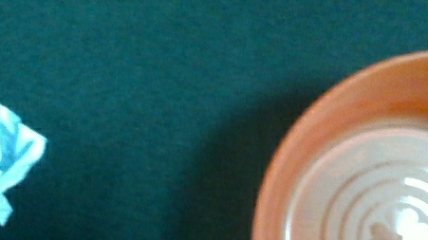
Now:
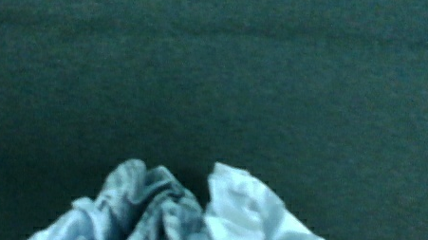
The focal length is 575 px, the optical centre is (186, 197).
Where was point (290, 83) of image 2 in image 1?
[30, 28]
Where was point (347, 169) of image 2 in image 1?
[86, 89]
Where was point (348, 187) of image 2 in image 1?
[89, 103]
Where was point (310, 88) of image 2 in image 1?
[46, 30]
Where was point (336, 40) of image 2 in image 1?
out of view
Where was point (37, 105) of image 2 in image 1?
out of view
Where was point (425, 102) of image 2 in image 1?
[137, 28]
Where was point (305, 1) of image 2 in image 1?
out of view
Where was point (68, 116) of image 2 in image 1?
out of view
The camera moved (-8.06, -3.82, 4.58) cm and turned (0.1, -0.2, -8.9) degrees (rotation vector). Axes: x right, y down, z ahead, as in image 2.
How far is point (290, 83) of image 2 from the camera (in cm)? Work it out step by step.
Match in image 1: (30, 28)
Lens distortion: small
Without the rotation = (30, 28) rotated by (-0.1, 0.2, 8.9) degrees = (60, 7)
Shift in x = 60 - 290 = -230 px
Pixels from centre = 60 - 186 = -126 px
Depth = (focal length * move right - pixels from centre * move ahead) / shift = (575 * (-8.06) - (-126) * 4.58) / (-230) = (-4634.5 - (-577.08)) / (-230) = -4057.42 / (-230) = 17.6 cm
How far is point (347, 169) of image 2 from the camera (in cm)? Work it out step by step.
Match in image 1: (86, 89)
Lens distortion: small
Without the rotation = (86, 89) rotated by (-0.1, 0.2, 8.9) degrees = (106, 76)
Shift in x = 106 - 347 = -241 px
Pixels from centre = 106 - 186 = -80 px
Depth = (focal length * move right - pixels from centre * move ahead) / shift = (575 * (-8.06) - (-80) * 4.58) / (-241) = (-4634.5 - (-366.4)) / (-241) = -4268.1 / (-241) = 17.7 cm
